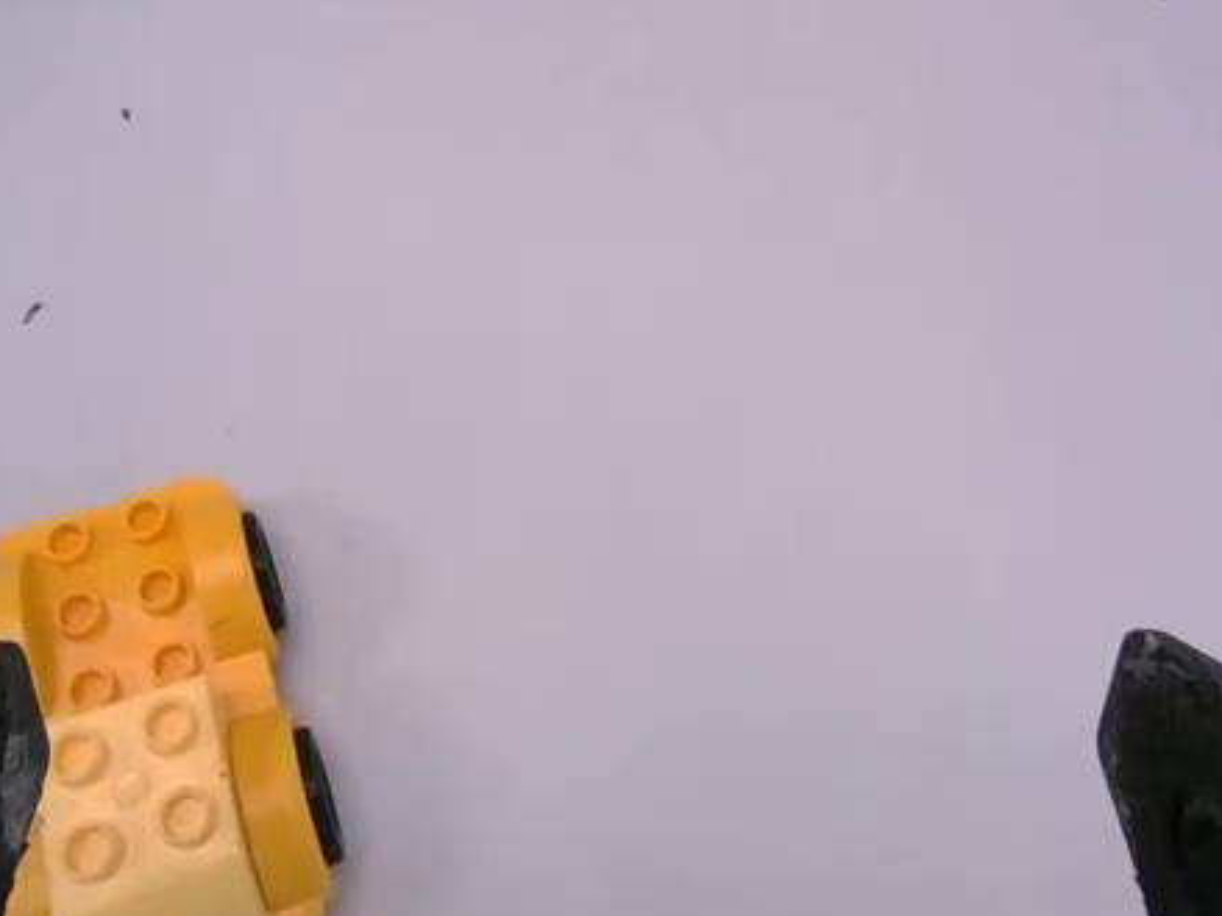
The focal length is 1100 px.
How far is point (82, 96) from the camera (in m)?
0.317
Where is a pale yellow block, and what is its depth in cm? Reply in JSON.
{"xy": [140, 831], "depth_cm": 18.7}
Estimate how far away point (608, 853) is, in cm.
22.7
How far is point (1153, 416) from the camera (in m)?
0.296
